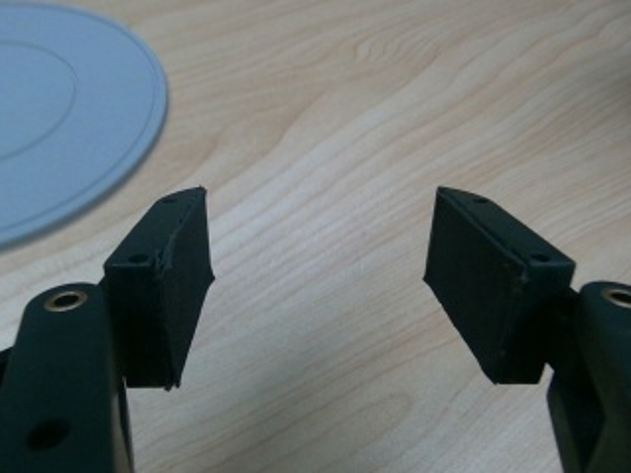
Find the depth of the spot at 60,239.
~14.9 cm

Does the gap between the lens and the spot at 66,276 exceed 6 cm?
yes

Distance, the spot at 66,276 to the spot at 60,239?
~1.6 cm

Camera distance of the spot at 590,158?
~20.9 cm

